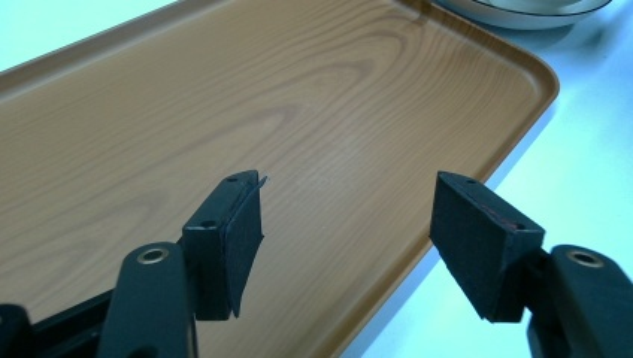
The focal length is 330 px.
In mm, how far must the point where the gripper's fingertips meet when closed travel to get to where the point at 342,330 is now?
71

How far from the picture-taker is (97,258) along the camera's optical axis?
0.526 ft

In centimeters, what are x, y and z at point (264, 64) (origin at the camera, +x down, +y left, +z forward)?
(-8.6, 3.9, 24.3)

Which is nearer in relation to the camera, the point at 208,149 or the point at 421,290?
the point at 421,290

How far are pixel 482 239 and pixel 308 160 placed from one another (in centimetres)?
13.1

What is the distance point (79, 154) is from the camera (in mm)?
192

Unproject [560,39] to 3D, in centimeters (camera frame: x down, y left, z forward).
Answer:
(-12.4, -21.7, 28.6)

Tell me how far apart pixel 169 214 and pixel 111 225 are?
0.097 ft

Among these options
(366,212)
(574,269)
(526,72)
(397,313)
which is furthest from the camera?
(526,72)

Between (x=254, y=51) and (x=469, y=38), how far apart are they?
177mm

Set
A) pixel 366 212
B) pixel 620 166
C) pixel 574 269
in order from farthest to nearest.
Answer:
1. pixel 620 166
2. pixel 366 212
3. pixel 574 269

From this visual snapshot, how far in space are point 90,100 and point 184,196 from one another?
0.104 metres

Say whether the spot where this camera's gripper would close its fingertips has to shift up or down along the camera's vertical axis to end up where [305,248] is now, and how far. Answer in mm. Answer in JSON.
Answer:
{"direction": "down", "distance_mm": 29}

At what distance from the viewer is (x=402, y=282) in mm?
164

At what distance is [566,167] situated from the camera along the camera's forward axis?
21.0cm

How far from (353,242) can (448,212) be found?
0.084m

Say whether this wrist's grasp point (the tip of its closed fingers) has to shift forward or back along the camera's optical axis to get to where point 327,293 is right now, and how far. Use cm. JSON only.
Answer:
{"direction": "forward", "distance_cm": 4.5}

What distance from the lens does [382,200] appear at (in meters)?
0.187

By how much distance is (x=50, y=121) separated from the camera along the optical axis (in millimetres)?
204

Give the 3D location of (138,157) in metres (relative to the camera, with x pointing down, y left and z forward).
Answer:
(-0.013, 0.107, 0.193)

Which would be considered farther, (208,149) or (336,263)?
(208,149)

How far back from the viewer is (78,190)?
0.589 feet

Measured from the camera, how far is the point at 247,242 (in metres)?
0.089

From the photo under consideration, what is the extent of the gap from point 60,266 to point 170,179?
0.217ft

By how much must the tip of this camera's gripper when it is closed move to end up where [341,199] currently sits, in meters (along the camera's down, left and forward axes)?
(0.004, -0.004, 0.073)

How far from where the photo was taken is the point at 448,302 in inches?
6.36

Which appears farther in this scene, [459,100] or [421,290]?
[459,100]
